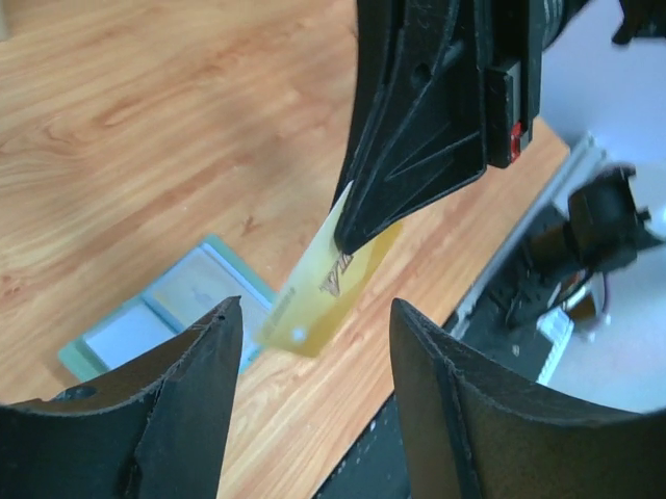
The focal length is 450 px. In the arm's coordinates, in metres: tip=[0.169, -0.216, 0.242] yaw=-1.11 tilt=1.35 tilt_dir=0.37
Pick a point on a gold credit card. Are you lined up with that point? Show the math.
Gold credit card: pixel (318, 295)
Where the gripper would land if lowered straight down: (262, 349)
Gap right in the image ≈ 0.022 m
Gap up in the image ≈ 0.025 m
Image right, in the arm's axes = (cos(yaw), sin(yaw)) = (cos(-1.11), sin(-1.11)) = (0.445, -0.896)
Image up, in the arm's axes = (-sin(yaw), cos(yaw)) = (0.896, 0.445)
Move = gap right × image right + gap up × image up = 0.022 × (0.445, -0.896) + 0.025 × (0.896, 0.445) = (0.032, -0.009) m
Target = tip + move = (0.169, -0.216) + (0.032, -0.009) = (0.201, -0.225) m
Length of the move = √(0.032² + (-0.009)²) = 0.033 m
Lined up (within 0.02 m)? 0.033 ≥ 0.02, so no
